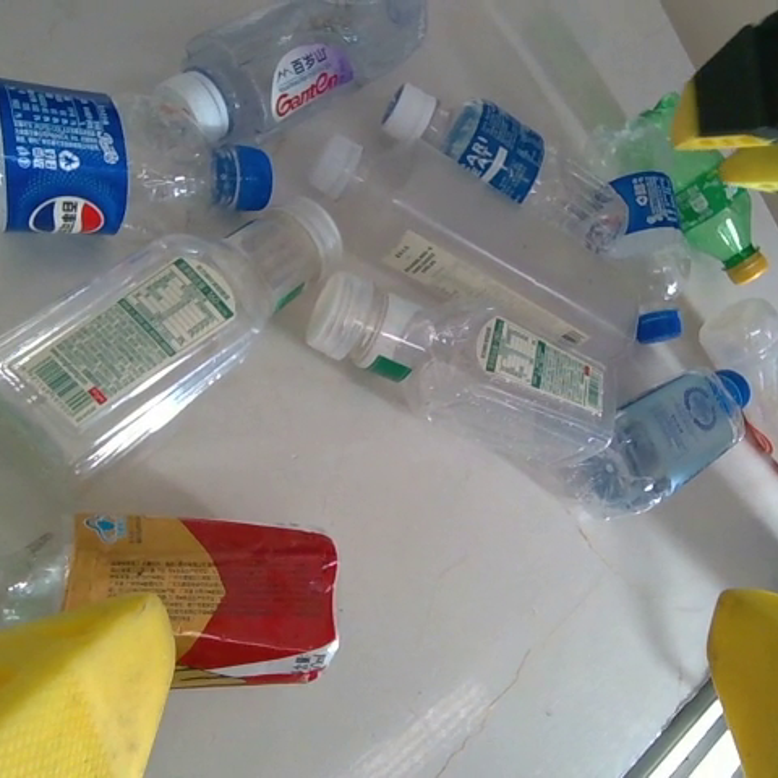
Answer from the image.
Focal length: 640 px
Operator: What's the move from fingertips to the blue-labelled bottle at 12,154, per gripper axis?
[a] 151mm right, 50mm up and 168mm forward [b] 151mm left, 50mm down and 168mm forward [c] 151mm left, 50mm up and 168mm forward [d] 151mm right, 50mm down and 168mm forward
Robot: [c] 151mm left, 50mm up and 168mm forward
